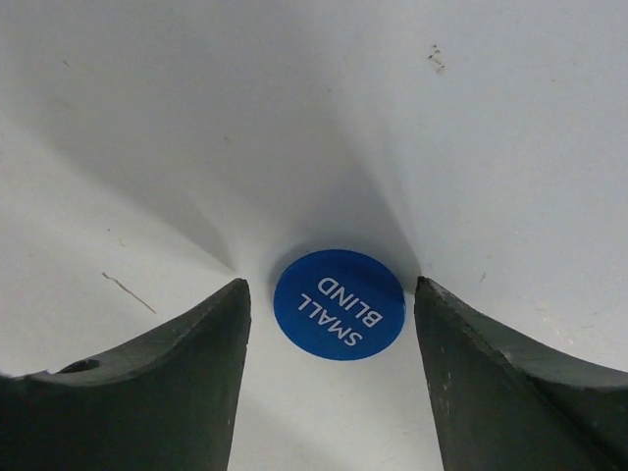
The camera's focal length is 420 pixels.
Question: Camera-to-blue button at x=340, y=294 range?
A: 9 cm B: 5 cm C: 15 cm D: 3 cm
Answer: C: 15 cm

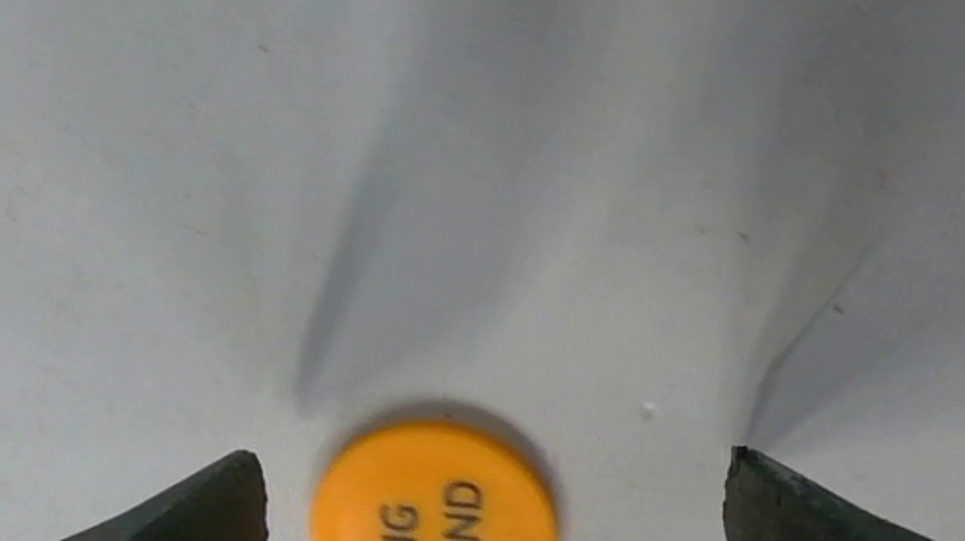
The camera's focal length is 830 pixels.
Question: Camera-to-orange BIG BLIND button at x=436, y=514 range?
A: 33 cm B: 16 cm C: 68 cm D: 8 cm
Answer: B: 16 cm

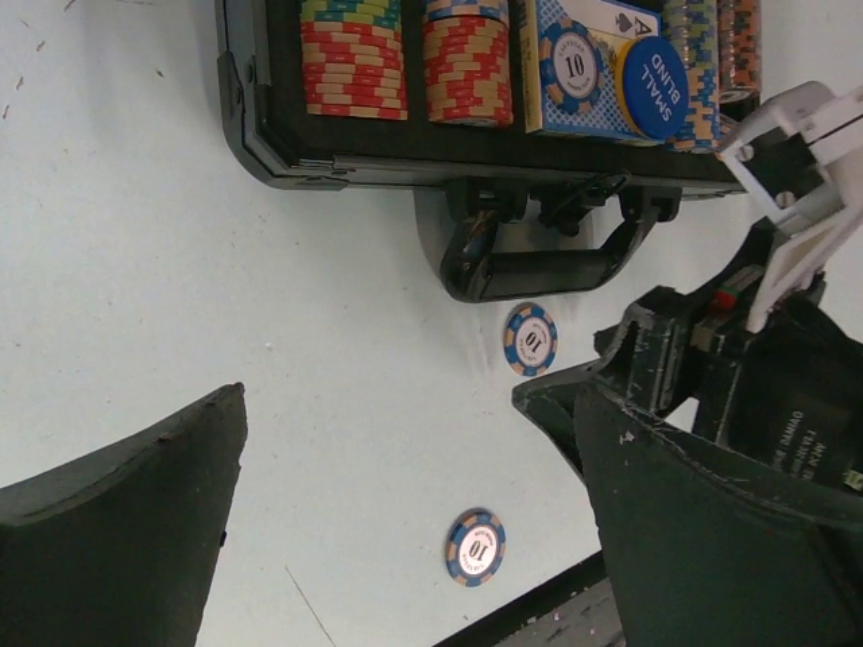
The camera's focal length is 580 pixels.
Question: Camera-to-chip at x=475, y=539 range?
A: 31 cm B: 64 cm
Answer: A: 31 cm

